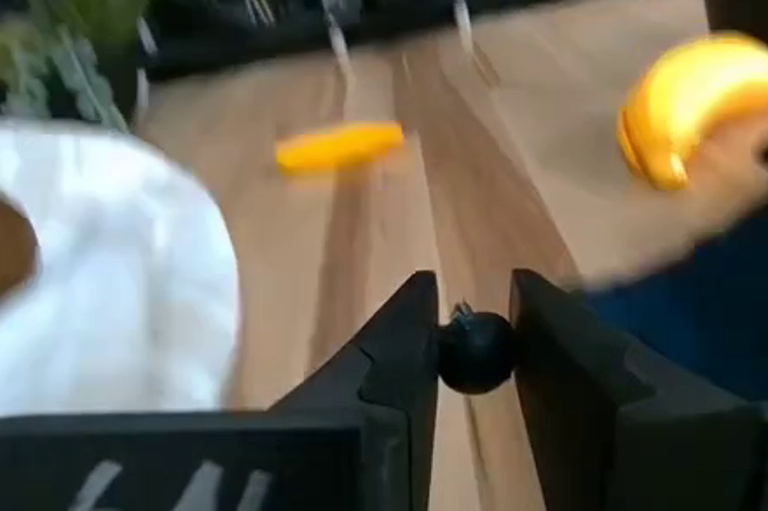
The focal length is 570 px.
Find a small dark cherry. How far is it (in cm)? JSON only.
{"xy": [472, 353], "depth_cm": 9.3}
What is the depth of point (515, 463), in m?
0.127
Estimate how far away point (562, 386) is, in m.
0.073
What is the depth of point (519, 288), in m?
0.095
